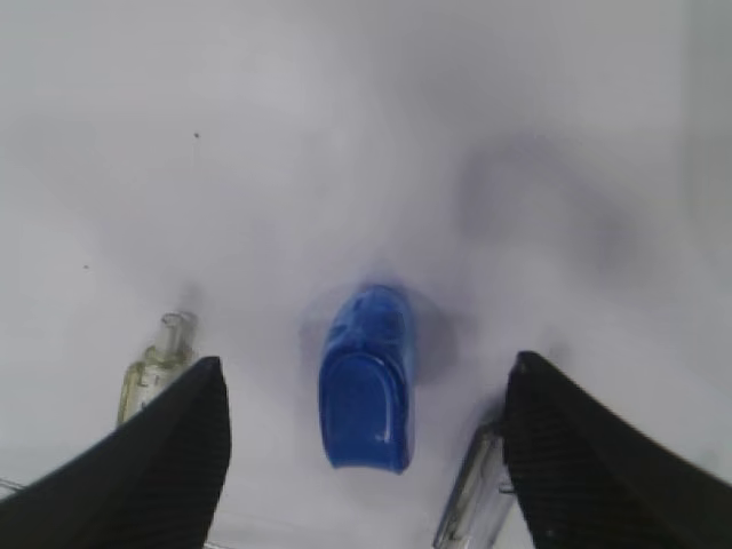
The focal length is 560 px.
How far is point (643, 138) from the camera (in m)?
0.125
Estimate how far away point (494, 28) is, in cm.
12.4
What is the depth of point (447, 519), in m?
0.151
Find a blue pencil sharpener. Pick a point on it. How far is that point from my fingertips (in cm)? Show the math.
Where the fingertips would meet: pixel (363, 370), depth ≈ 12.1 cm
Blue pencil sharpener: pixel (368, 392), depth ≈ 11.4 cm
Forward = object depth − fingertip depth = 11.4 − 12.1 = -0.7 cm
Right of the fingertips ≈ 0.1 cm
Down from the fingertips ≈ 0.3 cm
Distance = √(forward² + right² + down²) = √((-0.7)² + 0.1² + 0.3²) = 0.8 cm
